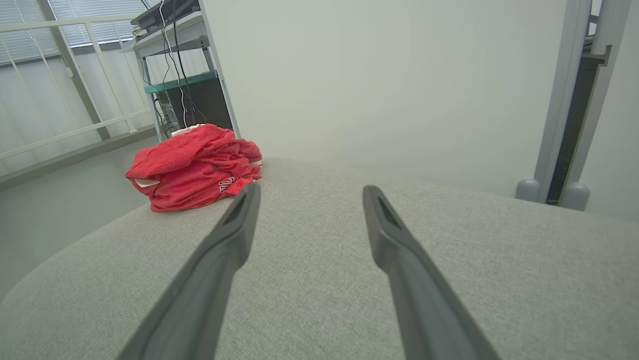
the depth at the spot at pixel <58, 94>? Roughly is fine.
Around 89 inches
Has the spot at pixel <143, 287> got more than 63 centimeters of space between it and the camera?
No
